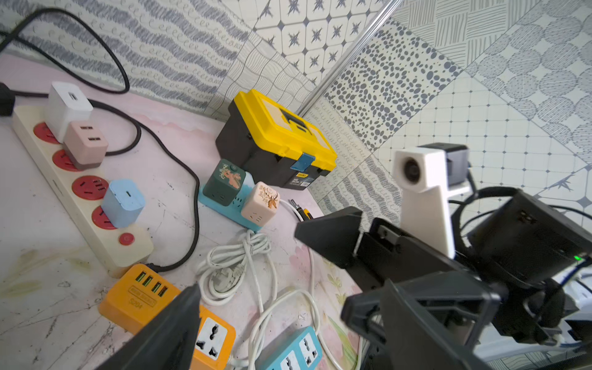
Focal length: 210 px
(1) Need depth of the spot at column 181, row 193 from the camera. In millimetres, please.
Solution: Approx. 406 mm.
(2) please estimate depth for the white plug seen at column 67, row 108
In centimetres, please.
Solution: Approx. 25.0 cm.
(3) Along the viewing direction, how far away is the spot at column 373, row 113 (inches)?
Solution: Approx. 29.9 in.
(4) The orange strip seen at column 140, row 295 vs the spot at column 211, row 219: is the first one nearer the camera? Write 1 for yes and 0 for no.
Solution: 1
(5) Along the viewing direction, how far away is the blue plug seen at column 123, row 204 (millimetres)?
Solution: Approx. 245 mm.
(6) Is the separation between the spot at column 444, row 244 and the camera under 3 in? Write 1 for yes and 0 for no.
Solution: 0
